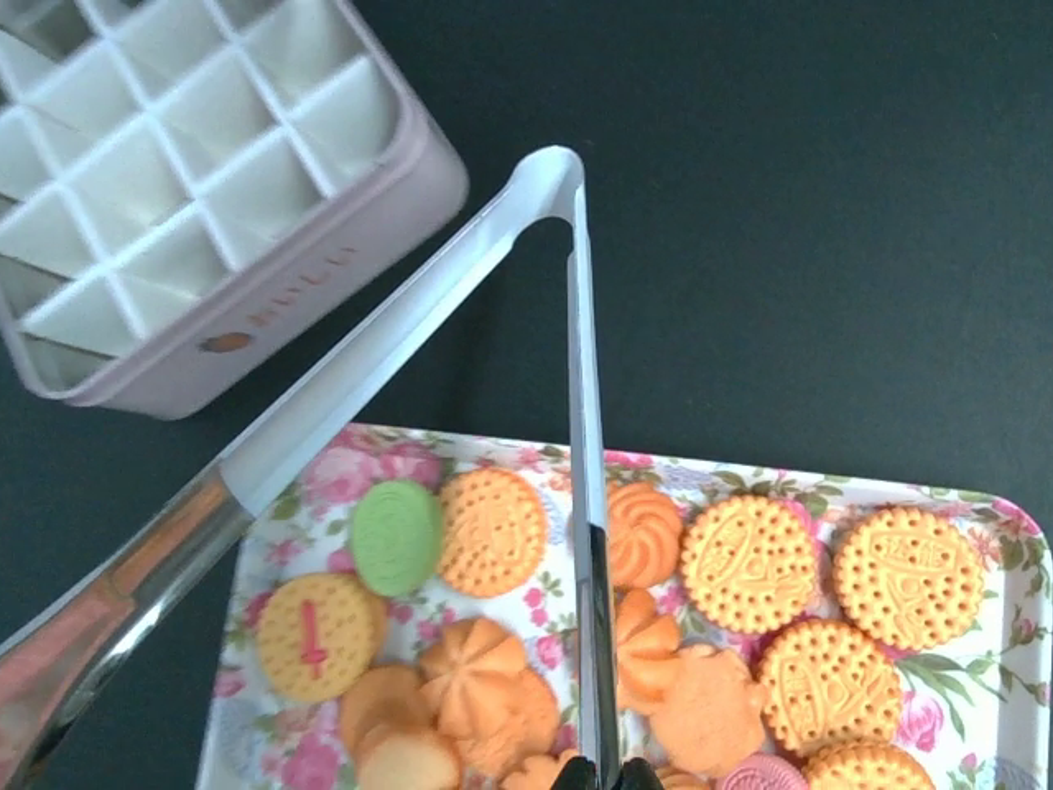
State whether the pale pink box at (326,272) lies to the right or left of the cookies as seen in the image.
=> Left
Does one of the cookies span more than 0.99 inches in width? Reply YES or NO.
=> YES
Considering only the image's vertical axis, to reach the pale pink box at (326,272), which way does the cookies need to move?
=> Up
